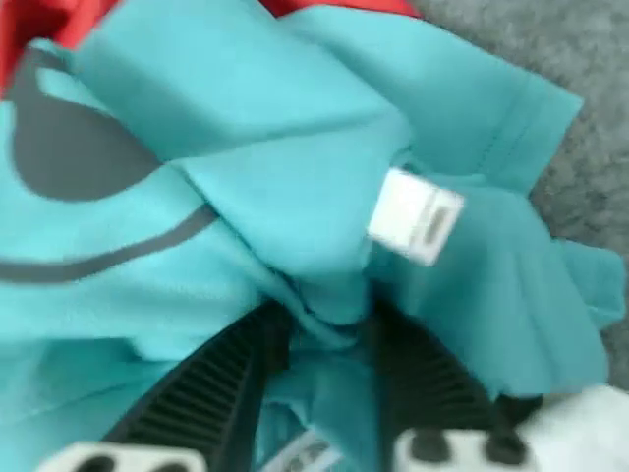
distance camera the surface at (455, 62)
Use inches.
around 5.2 inches

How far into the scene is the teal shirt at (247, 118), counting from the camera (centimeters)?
around 10.8 centimeters

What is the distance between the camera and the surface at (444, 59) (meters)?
around 0.131 meters

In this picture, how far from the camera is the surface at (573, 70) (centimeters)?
around 16.2 centimeters

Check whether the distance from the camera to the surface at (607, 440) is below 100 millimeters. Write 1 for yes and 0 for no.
0

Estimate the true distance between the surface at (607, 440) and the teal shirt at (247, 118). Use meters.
around 0.141 meters

